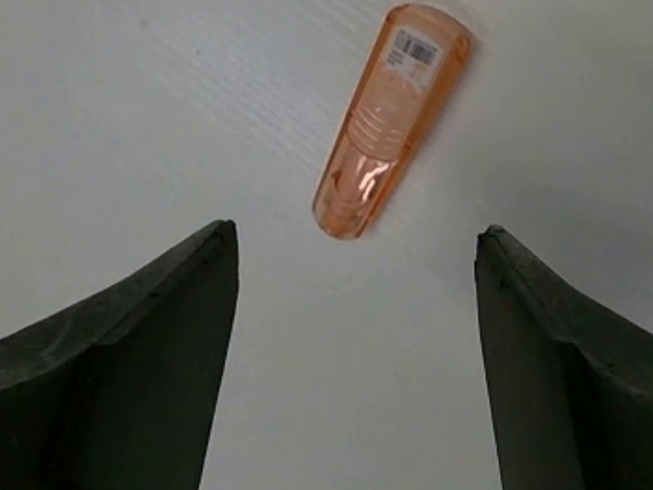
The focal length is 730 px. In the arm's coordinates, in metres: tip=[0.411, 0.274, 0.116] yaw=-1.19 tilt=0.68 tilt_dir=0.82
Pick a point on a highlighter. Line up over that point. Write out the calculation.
Highlighter: at (389, 120)
Going straight down, the gripper lands at: (464, 131)
Gap right in the image ≈ -0.022 m
Gap up in the image ≈ 0.004 m
Image right, in the arm's axes = (cos(yaw), sin(yaw)) = (cos(-1.19), sin(-1.19)) = (0.372, -0.928)
Image up, in the arm's axes = (-sin(yaw), cos(yaw)) = (0.928, 0.372)
Move = gap right · image right + gap up · image up = -0.022 · (0.372, -0.928) + 0.004 · (0.928, 0.372) = (-0.004, 0.022) m
Goal = tip + move = (0.411, 0.274) + (-0.004, 0.022) = (0.407, 0.296) m
Distance to move = √((-0.004)² + 0.022²) = 0.022 m
Already lined up (within 0.02 m)? 0.022 ≥ 0.02, so no
